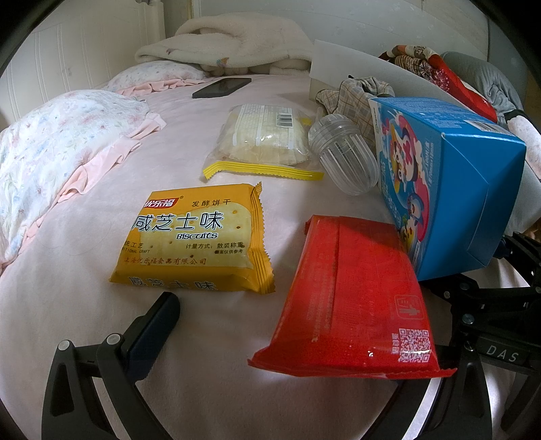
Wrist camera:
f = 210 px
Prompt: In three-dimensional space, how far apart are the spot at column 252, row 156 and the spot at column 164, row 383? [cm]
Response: I get 16.2 cm.

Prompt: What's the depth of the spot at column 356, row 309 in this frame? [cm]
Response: Depth: 6.5 cm.

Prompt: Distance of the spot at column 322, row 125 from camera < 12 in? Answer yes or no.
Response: Yes.

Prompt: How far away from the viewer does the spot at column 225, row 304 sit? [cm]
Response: That's 10.1 cm.

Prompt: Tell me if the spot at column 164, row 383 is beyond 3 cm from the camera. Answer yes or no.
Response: Yes.

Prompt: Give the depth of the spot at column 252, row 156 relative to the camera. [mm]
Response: Approximately 156 mm.

